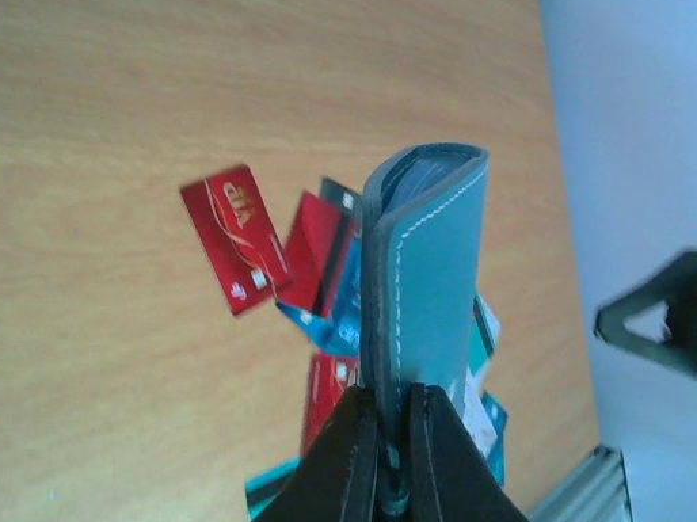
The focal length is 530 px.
I'm curious how long the red VIP card near (x=225, y=208) is.
A) 9.0 cm
B) 4.9 cm
=> A
The red VIP card near (x=225, y=208) is how far from the camera?
A) 65.1 cm
B) 35.0 cm
C) 121.1 cm
D) 225.2 cm
=> B
